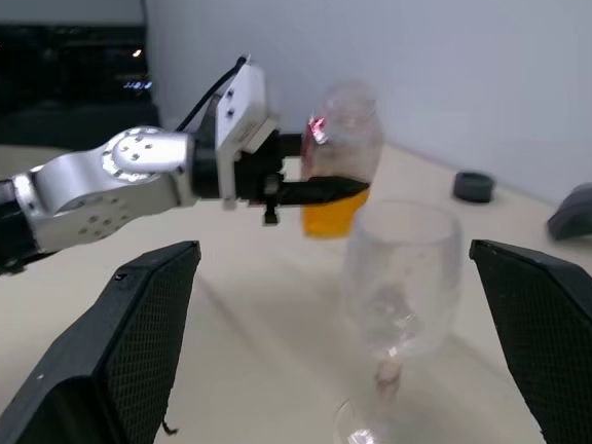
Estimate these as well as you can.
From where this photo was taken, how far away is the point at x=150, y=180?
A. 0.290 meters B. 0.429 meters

A

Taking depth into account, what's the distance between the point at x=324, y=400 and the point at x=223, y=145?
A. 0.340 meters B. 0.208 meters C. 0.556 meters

B

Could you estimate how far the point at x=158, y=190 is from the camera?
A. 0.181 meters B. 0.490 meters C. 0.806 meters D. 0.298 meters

D

